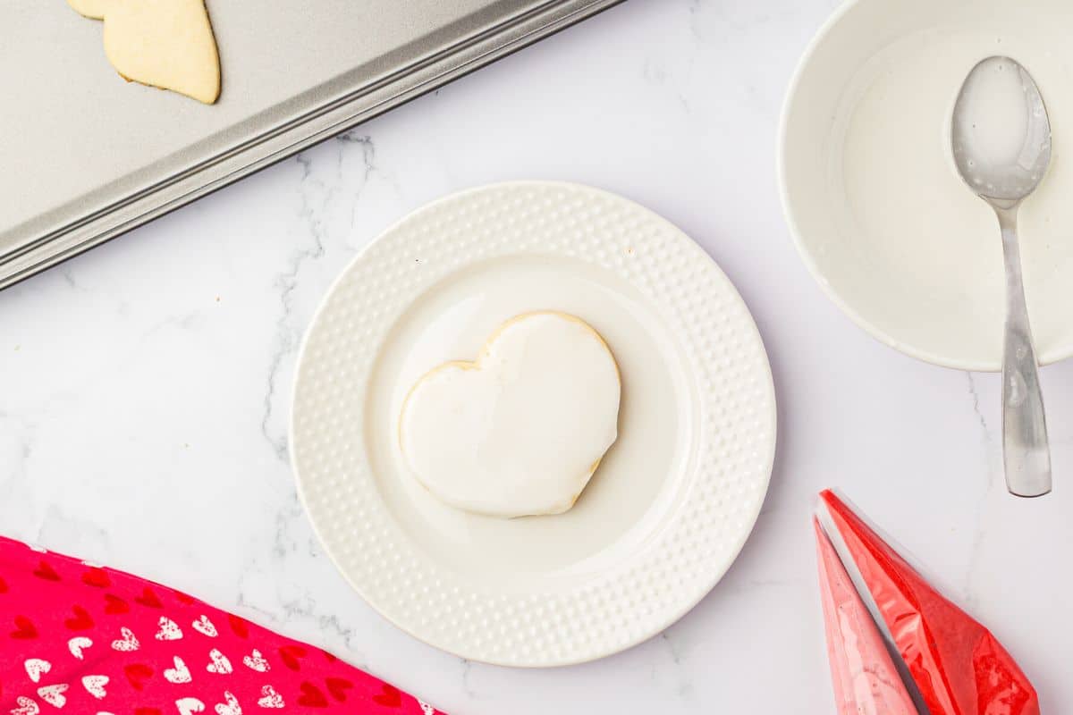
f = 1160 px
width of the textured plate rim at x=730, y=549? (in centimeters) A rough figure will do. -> 18 centimeters
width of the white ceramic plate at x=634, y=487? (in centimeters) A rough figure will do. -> 18 centimeters
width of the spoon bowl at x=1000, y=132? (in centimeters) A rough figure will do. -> 3 centimeters
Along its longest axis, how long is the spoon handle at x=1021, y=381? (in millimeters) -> 95 millimeters
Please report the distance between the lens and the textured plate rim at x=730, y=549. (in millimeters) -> 423 millimeters
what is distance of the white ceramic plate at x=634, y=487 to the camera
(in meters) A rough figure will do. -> 0.43 meters
